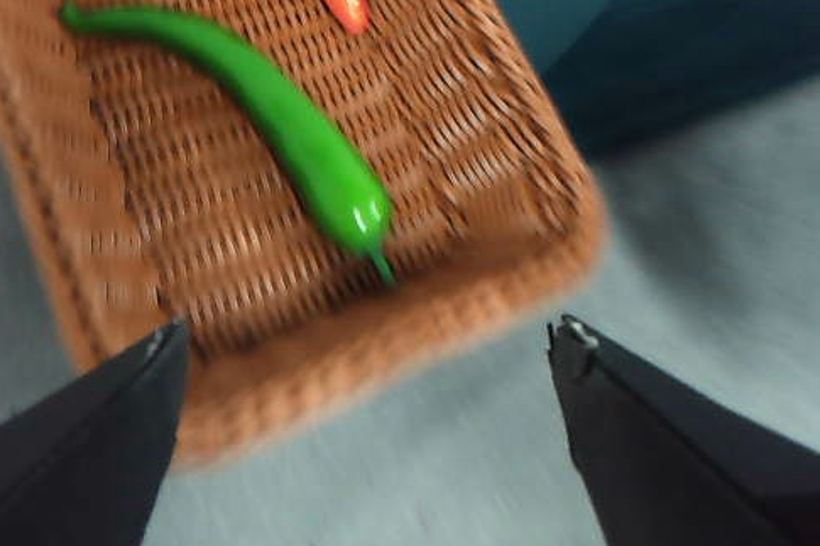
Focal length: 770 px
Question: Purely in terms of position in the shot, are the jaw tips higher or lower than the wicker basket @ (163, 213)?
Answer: lower

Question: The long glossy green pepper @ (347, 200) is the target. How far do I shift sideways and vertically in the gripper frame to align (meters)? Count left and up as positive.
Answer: 0.010, -0.035

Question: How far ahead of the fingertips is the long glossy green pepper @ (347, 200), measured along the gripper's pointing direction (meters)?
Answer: 0.157

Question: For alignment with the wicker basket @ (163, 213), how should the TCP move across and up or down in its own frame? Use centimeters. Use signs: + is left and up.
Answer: 8.3, -4.4

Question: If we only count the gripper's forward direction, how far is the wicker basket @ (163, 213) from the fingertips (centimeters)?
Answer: 16.7

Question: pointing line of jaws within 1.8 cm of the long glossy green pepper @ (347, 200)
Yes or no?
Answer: no

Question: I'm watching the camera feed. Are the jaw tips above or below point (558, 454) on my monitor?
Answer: above

